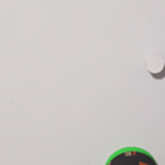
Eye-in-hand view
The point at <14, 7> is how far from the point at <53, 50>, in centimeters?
6.3 cm

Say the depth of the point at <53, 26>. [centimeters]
44.9 cm

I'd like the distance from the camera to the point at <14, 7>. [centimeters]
44.7 cm

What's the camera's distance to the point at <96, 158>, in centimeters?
48.1 cm

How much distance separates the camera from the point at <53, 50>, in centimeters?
45.5 cm

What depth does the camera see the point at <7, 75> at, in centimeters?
46.3 cm

